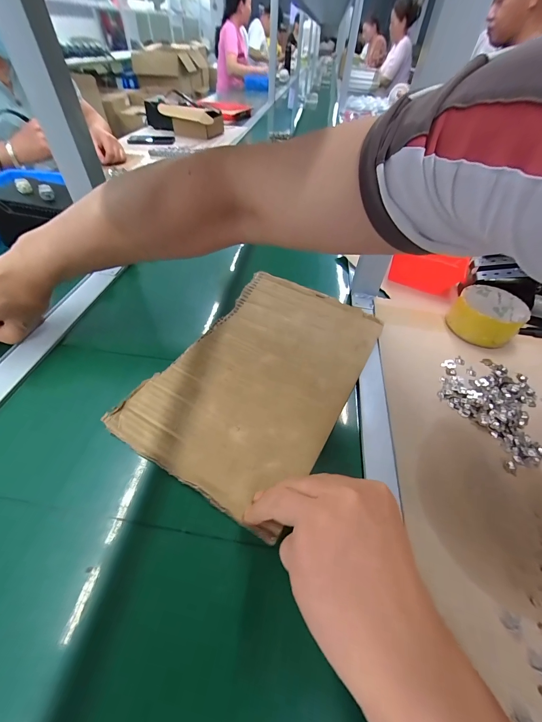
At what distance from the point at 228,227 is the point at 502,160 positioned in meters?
0.21

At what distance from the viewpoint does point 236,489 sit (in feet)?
0.88

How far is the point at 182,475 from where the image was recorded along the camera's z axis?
10.73 inches

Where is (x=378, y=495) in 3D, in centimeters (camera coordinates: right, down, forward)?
(7.1, 8.9, 18.9)

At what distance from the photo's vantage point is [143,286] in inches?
23.05

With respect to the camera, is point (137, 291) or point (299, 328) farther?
point (137, 291)

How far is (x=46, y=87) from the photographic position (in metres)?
0.33

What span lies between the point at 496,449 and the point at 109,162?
118.6cm

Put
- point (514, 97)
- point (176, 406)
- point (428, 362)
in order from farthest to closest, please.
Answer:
point (428, 362), point (176, 406), point (514, 97)

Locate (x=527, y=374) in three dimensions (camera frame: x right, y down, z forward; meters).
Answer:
(0.335, 0.017, 0.371)

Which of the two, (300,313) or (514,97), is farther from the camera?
(300,313)

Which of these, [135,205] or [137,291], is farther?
[137,291]

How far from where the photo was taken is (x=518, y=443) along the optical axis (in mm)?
305

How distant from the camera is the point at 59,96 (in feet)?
1.10

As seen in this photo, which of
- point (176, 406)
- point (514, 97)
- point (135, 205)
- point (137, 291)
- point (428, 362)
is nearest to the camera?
point (514, 97)

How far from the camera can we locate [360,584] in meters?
0.15

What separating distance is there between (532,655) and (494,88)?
1.162ft

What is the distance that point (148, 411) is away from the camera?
31.7 centimetres

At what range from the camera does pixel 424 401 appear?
13.45 inches

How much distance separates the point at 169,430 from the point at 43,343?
238 millimetres

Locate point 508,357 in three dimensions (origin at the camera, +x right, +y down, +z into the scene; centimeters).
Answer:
(32.9, -0.4, 39.3)

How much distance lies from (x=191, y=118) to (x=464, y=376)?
1.39 m

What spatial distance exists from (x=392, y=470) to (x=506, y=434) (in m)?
0.14
